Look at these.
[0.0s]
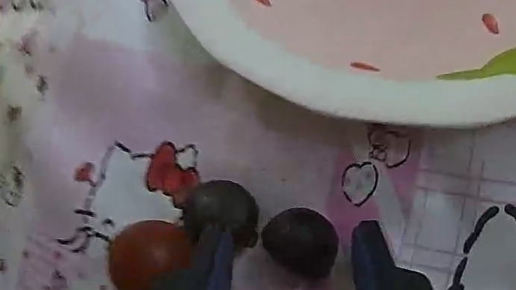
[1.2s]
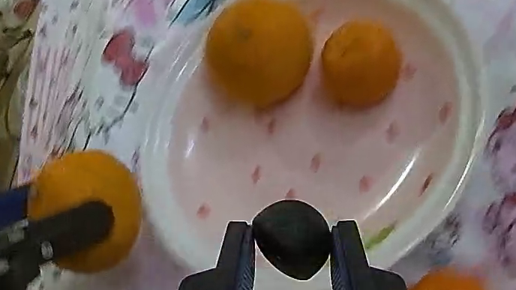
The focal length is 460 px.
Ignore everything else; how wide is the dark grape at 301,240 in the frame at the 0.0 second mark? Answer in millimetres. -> 22 mm.
